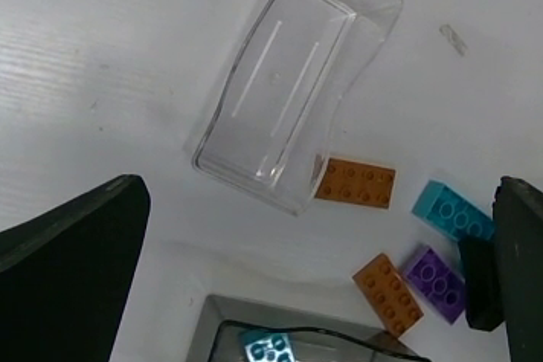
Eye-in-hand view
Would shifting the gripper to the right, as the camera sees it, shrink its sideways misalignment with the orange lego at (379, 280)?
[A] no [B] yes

[B] yes

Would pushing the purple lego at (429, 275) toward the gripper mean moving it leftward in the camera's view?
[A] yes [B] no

[A] yes

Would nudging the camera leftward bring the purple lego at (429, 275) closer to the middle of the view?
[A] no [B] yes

[A] no

